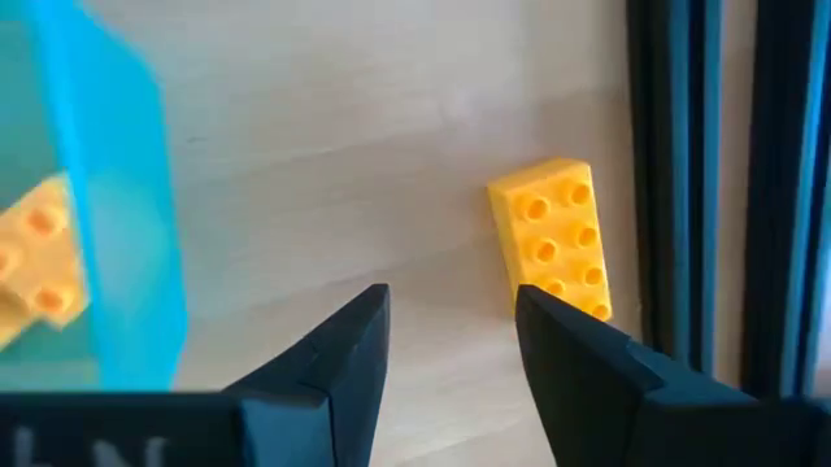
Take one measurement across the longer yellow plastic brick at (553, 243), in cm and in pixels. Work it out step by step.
Physical size ≈ 3.5 cm
Edges: (503, 251), (600, 236)
Size in pixels = √((600 − 503)² + (251 − 236)²) = 98 px
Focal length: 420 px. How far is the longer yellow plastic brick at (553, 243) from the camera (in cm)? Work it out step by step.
Distance = focal length × physical size ÷ size in pixels = 420 × 3.5 ÷ 98 = 15.0 cm
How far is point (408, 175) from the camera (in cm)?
15.6
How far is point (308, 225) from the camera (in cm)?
15.5
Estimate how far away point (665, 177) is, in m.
0.163
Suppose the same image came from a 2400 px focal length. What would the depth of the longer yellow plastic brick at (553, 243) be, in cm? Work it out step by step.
Distance = focal length × physical size ÷ size in pixels = 2400 × 3.5 ÷ 98 = 85.7 cm
